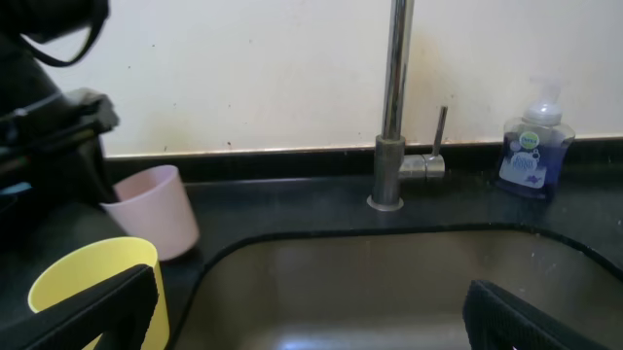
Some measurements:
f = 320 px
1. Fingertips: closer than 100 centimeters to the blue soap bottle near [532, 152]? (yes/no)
Yes
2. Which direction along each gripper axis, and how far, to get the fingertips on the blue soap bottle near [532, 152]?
You'd move 27.5 centimeters to the right, 8.6 centimeters down and 29.9 centimeters forward.
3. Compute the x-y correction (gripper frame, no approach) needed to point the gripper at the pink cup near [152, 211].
The in-plane displacement from the gripper axis to the pink cup near [152, 211] amounts to 15.0 centimeters to the left and 9.3 centimeters down.
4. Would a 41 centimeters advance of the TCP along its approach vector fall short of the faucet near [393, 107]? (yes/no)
No
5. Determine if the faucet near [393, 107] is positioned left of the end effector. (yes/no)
No
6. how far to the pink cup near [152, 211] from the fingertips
24.3 centimeters from the fingertips.
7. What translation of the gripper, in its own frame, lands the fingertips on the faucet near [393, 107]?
The hand-frame displacement from the fingertips to the faucet near [393, 107] is 8.9 centimeters to the right, 2.7 centimeters down and 28.4 centimeters forward.
